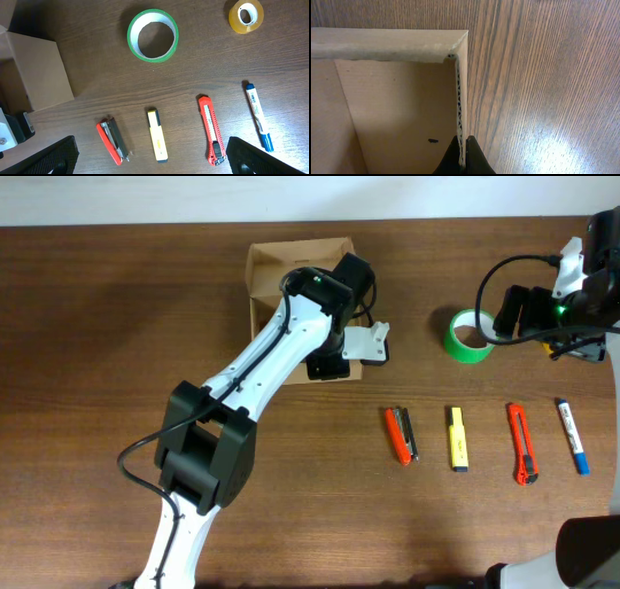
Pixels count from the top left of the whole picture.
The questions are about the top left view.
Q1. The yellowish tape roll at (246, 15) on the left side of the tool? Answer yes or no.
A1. No.

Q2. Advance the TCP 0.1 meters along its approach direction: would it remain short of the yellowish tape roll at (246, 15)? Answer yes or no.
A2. Yes.

